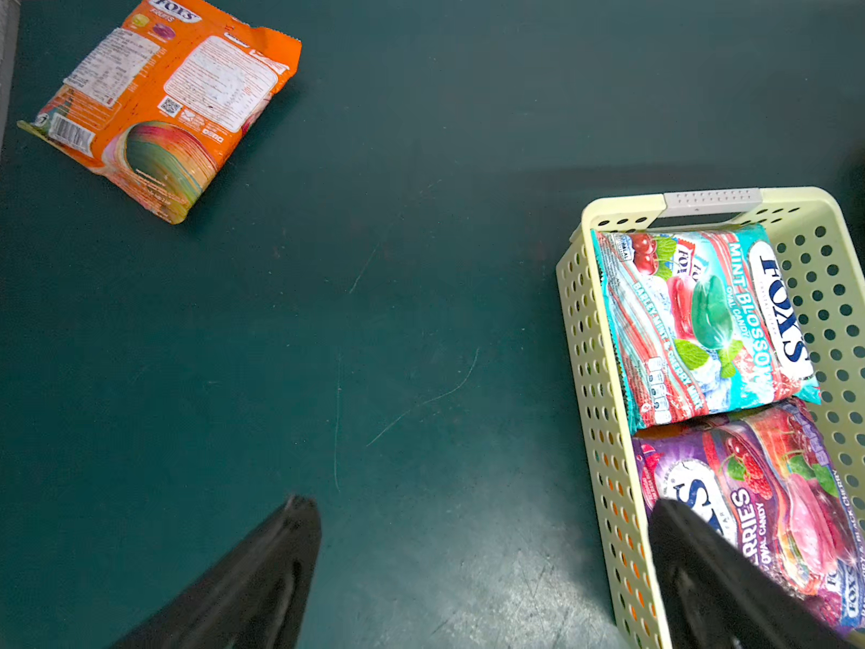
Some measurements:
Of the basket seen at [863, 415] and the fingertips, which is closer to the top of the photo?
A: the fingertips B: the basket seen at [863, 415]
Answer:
B
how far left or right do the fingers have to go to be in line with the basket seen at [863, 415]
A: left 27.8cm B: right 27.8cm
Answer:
B
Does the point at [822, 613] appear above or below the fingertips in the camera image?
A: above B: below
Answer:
B
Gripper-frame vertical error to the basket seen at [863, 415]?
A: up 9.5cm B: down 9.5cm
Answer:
B
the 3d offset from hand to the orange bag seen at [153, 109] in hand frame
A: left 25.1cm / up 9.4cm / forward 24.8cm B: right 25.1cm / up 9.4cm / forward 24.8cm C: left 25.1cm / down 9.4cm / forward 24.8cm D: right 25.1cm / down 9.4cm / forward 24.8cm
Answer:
A
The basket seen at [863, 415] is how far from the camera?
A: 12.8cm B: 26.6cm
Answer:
B
